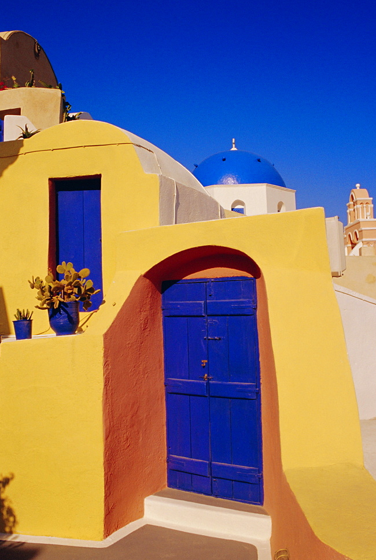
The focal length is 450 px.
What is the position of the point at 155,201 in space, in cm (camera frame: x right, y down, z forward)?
(-40, -98, 569)

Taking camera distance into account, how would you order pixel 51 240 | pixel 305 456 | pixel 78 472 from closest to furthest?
pixel 305 456 < pixel 78 472 < pixel 51 240

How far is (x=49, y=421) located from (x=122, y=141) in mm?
3555

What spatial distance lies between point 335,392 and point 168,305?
7.47 feet

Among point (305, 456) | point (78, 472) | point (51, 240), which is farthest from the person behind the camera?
point (51, 240)

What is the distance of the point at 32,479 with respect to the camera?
15.9 feet

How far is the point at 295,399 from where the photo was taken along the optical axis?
409 cm

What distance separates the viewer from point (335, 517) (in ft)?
9.47

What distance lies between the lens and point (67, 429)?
4.76 metres

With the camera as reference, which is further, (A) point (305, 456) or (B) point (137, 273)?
(B) point (137, 273)

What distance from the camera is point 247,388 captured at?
16.5 ft

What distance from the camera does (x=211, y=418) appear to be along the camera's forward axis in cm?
522

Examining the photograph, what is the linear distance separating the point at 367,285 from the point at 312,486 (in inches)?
419

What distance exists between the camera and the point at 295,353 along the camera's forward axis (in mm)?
4223

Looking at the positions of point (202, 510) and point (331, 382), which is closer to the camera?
point (331, 382)

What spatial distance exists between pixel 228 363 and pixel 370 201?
58.0 ft

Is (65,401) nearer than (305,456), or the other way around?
(305,456)

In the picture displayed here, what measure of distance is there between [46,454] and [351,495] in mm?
3126

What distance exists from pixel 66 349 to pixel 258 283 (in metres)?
2.19

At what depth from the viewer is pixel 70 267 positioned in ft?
16.9

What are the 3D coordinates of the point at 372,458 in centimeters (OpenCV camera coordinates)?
(241, 234, 593)

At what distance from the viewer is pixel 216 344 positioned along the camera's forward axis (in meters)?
5.23

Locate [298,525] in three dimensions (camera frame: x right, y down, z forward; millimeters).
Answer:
(775, 1730, 3195)
